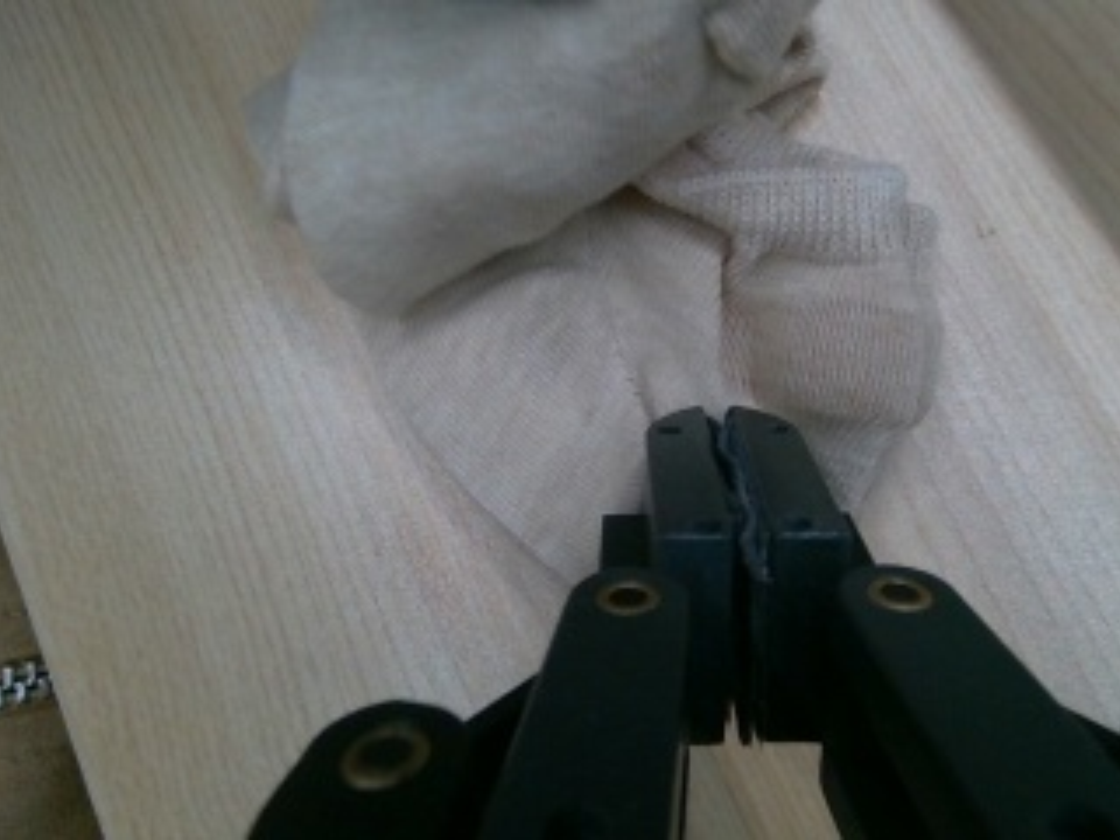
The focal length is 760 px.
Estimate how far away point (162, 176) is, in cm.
12.9
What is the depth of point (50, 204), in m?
0.128
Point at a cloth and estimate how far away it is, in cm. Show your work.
Position in the image: (719, 288)
Edges: (372, 347), (909, 199)
Span in the image = sqrt((909 - 372)**2 + (347 - 199)**2) = 557 px
Physical span ~ 8.3 cm
Distance = focal length * physical span / span in the image = 760 * 8.3 / 557 = 11.3 cm
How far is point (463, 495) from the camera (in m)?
0.116
